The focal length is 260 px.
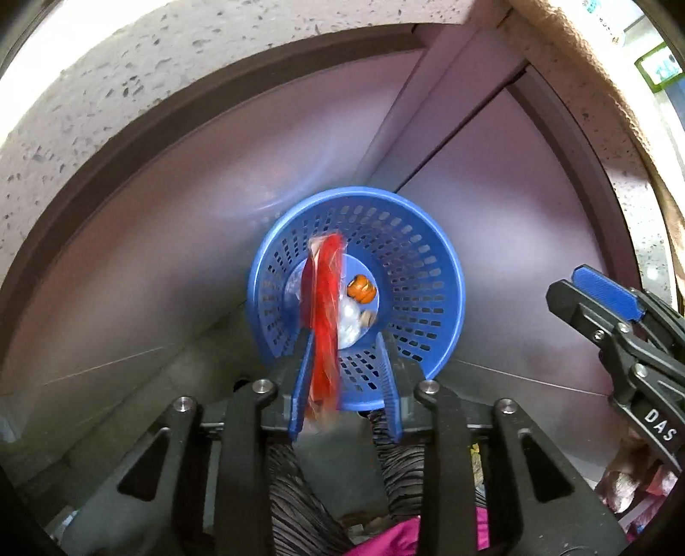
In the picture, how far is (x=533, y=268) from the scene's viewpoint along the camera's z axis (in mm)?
226

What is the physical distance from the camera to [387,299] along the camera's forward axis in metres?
0.49

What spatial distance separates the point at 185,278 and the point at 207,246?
46mm

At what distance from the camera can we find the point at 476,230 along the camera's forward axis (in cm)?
27.7

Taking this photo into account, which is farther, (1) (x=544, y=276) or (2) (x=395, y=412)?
(1) (x=544, y=276)

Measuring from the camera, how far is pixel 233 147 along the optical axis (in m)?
0.12

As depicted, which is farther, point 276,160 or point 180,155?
point 276,160

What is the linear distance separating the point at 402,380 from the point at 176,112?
0.12m

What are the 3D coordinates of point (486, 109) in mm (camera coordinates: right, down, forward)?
(121, -137, 168)

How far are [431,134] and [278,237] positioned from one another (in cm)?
19.9

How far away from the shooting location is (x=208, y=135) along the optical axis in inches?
3.82

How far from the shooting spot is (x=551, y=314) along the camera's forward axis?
22.7 cm

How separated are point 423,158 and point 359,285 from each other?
0.26 meters

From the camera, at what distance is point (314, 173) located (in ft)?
0.77

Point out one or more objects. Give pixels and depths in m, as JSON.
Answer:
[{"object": "blue perforated trash basket", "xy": [407, 273], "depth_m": 0.408}]

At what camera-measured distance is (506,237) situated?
24.0 centimetres

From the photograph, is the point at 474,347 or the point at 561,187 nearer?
the point at 561,187

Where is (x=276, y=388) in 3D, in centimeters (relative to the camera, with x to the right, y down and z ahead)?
(-2.1, 3.8, 7.6)
